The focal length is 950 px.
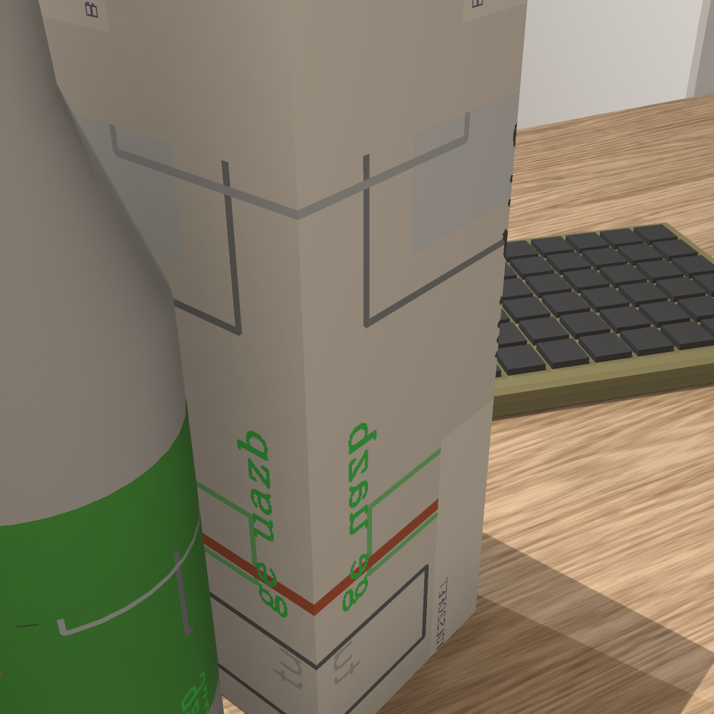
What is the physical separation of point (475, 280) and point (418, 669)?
0.394 ft

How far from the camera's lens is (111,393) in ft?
0.507

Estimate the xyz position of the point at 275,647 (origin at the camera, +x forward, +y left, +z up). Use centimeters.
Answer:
(23.4, 2.0, -7.1)

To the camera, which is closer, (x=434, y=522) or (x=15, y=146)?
(x=15, y=146)

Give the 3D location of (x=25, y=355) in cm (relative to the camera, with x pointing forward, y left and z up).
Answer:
(14.4, 5.0, 0.0)

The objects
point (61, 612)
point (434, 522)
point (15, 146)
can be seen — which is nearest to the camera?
point (15, 146)

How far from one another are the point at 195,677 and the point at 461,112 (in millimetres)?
131

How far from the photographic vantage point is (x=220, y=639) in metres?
0.252

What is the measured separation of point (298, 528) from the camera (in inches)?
8.06

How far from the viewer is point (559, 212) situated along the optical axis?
0.552 m

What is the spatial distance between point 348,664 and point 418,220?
0.373 feet

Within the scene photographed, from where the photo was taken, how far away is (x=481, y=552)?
1.028 feet

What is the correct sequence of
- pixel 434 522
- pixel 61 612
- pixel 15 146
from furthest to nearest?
pixel 434 522
pixel 61 612
pixel 15 146

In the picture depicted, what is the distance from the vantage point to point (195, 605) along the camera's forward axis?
19.7cm

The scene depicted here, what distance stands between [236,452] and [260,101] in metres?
0.081

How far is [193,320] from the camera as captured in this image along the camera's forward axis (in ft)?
0.650

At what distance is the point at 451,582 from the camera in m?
0.269

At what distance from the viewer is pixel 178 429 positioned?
177 mm

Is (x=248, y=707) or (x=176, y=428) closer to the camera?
(x=176, y=428)

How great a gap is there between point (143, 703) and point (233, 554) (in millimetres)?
46

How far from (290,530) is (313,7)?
0.358ft

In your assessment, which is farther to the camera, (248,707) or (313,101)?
(248,707)

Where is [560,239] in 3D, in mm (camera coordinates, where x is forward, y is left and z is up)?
(480, -102, 59)
